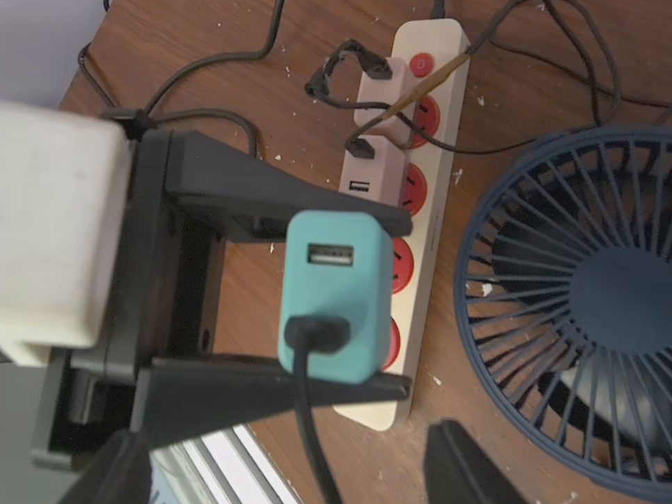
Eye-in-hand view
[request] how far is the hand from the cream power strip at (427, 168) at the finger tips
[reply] The cream power strip at (427, 168) is 224 millimeters away.
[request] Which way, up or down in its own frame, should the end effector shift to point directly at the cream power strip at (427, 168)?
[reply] To aim directly at the cream power strip at (427, 168), the end effector must shift, in its own frame, down.
